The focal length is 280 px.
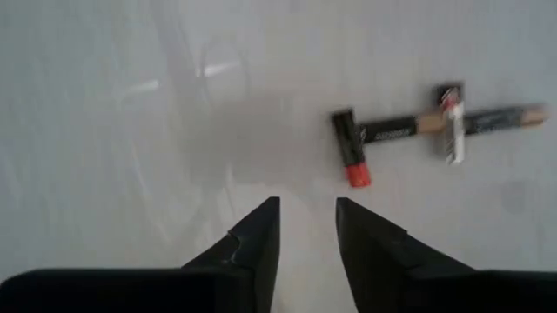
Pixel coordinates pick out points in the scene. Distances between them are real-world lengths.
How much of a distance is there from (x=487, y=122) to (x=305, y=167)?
0.11 metres

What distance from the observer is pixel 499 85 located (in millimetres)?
175

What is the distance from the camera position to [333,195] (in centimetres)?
18.3

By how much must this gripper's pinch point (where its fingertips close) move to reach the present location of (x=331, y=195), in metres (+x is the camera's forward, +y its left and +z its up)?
(0.074, -0.022, -0.005)

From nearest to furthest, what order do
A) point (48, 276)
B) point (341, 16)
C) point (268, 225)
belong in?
1. point (48, 276)
2. point (268, 225)
3. point (341, 16)

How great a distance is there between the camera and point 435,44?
17.0 centimetres

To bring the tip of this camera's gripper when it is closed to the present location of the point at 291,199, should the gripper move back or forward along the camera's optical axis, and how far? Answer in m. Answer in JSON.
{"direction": "forward", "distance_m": 0.074}

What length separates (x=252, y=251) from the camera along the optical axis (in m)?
0.06

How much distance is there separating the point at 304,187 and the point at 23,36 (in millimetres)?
188

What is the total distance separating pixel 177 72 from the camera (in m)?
0.17

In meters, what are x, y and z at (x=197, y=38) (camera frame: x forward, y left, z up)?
(0.165, 0.049, 0.070)

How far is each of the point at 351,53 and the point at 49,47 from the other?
7.01 inches

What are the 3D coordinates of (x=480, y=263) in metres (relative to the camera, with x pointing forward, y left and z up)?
(0.195, -0.139, -0.073)

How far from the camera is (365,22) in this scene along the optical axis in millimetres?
166

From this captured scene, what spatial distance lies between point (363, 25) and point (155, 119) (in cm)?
13.7

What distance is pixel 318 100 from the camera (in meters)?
0.17

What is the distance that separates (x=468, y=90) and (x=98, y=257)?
262mm

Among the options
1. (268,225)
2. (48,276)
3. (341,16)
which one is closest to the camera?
(48,276)

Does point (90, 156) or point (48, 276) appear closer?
point (48, 276)

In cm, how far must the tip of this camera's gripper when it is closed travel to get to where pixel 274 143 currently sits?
7.4

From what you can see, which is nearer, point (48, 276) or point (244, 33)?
point (48, 276)

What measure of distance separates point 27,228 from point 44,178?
0.118 feet

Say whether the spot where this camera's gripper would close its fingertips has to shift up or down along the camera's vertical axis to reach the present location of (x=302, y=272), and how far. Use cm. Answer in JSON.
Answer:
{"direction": "down", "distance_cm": 5.9}

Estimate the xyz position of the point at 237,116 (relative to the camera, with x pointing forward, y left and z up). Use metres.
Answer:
(0.173, 0.027, 0.025)

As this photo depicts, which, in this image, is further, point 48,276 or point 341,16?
point 341,16

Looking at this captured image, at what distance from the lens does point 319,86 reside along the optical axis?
17.2 centimetres

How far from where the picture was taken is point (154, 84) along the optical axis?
0.554ft
